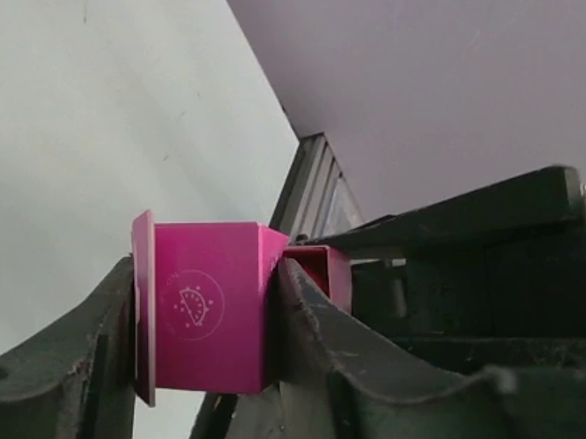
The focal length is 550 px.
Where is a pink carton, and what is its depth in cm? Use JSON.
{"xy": [201, 274], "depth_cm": 12.4}
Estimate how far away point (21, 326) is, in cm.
34.1
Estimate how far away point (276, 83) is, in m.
0.803
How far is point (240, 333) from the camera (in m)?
0.121
